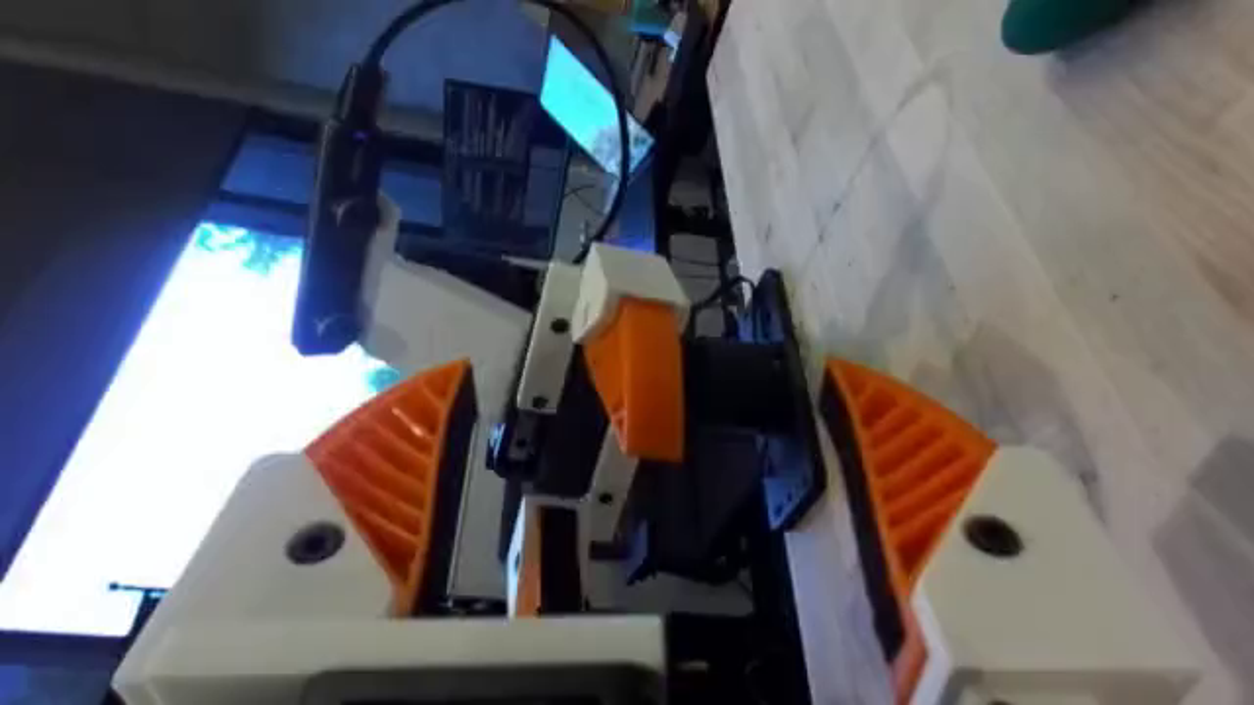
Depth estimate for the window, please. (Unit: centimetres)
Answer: 259.3
